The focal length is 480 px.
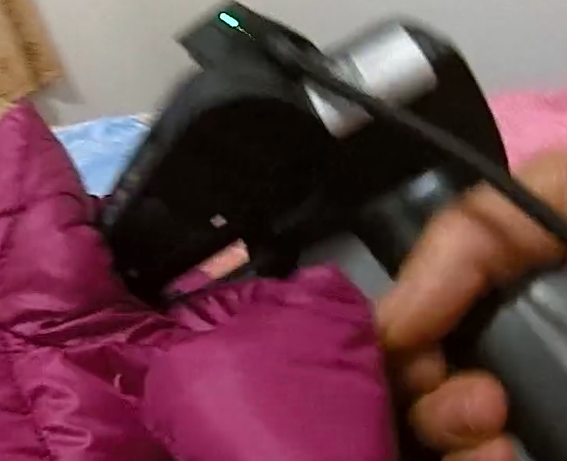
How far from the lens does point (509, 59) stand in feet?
3.434

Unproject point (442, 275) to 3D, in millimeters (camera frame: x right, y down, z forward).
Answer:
(33, 9, 95)

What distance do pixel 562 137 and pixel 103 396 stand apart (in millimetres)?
342

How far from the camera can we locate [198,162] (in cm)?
10.4

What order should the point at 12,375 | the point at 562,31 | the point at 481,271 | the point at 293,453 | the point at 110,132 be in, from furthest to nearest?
the point at 562,31, the point at 110,132, the point at 12,375, the point at 481,271, the point at 293,453

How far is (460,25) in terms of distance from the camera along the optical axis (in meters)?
1.082

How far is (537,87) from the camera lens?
1036mm

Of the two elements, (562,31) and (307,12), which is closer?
(562,31)

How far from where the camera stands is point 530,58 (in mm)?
1005

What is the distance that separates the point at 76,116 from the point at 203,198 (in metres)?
1.942

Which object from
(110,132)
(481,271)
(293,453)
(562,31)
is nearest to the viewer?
(293,453)

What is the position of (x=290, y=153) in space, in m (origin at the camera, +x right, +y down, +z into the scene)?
(0.002, -0.017, 0.104)

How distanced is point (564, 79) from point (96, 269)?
1.182 metres

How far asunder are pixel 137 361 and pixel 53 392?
2.5 centimetres

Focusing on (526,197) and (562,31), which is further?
(562,31)

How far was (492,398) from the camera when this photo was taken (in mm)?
89

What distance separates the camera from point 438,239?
0.321 ft

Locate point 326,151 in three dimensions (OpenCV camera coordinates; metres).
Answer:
(0.009, -0.017, 0.104)

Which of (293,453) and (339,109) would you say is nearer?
(293,453)

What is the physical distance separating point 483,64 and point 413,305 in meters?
1.208

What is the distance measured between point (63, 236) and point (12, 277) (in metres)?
0.022

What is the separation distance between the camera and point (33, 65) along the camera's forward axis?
1565 mm

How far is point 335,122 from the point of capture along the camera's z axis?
10.0 cm
